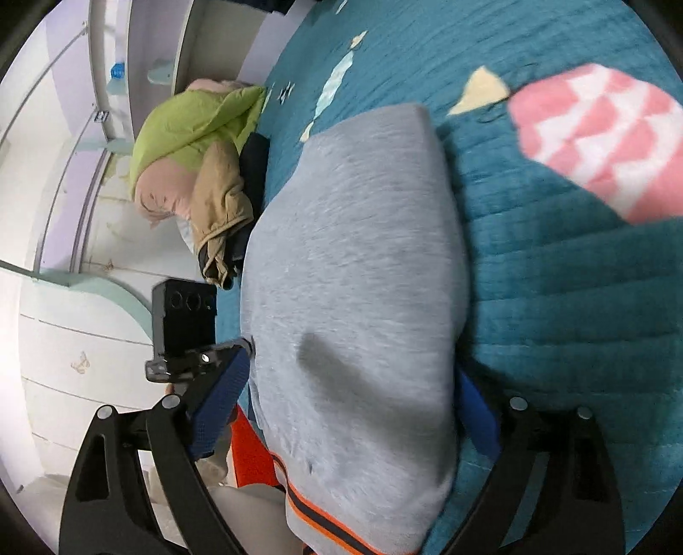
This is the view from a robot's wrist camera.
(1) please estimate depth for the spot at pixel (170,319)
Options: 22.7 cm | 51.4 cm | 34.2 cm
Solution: 22.7 cm
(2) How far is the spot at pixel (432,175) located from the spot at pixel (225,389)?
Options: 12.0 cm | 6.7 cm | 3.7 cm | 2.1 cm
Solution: 12.0 cm
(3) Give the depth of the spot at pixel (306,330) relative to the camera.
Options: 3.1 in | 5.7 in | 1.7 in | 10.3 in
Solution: 5.7 in
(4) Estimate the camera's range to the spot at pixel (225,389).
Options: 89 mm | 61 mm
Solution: 89 mm
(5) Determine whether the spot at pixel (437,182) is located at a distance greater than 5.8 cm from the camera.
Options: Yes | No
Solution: Yes
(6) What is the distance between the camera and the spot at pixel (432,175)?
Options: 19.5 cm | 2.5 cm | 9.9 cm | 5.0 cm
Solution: 9.9 cm
